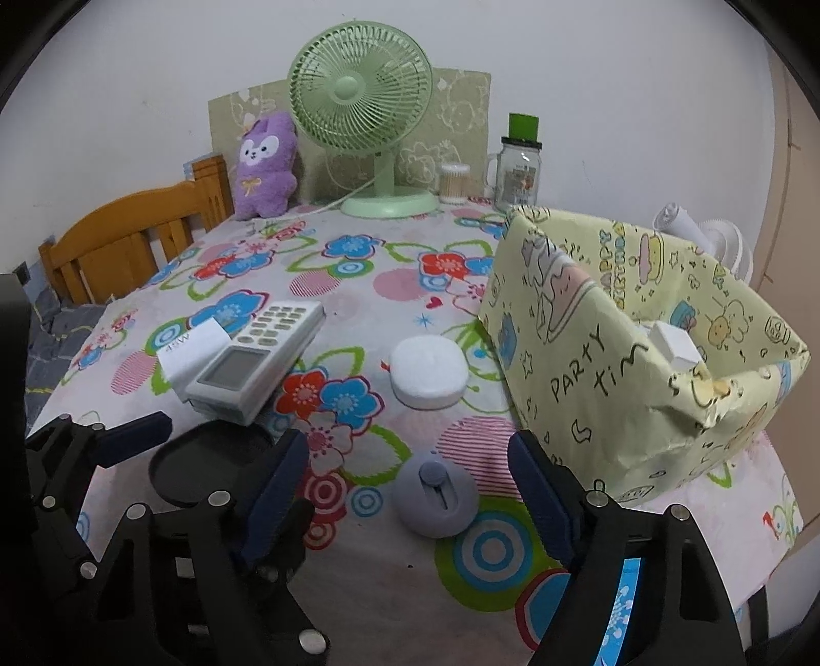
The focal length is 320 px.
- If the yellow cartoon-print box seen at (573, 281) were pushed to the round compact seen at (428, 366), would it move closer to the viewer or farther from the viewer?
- farther
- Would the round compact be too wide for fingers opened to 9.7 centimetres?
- no
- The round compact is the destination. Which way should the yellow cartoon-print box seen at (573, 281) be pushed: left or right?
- left
